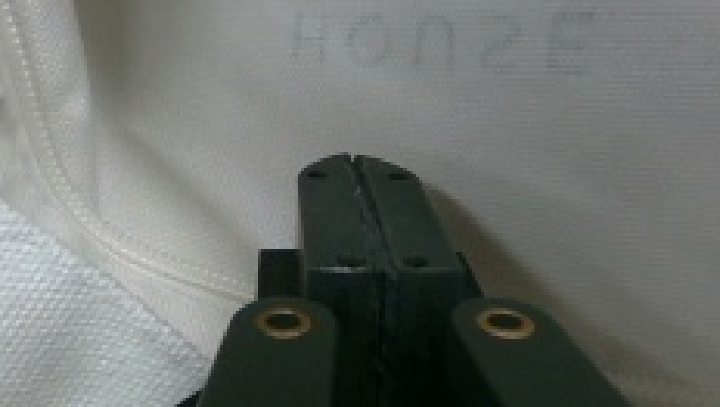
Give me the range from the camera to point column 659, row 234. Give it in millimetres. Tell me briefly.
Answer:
The distance from the camera to point column 659, row 234 is 99 millimetres.
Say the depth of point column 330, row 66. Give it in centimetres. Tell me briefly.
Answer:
The range from the camera to point column 330, row 66 is 12.5 centimetres.
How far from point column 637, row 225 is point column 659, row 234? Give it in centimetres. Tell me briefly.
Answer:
The Euclidean distance from point column 659, row 234 to point column 637, row 225 measures 0.3 centimetres.
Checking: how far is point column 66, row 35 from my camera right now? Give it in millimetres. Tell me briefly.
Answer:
The range from the camera to point column 66, row 35 is 121 millimetres.
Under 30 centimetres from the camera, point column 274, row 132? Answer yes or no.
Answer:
Yes
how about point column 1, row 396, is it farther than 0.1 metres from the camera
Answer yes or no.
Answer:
No
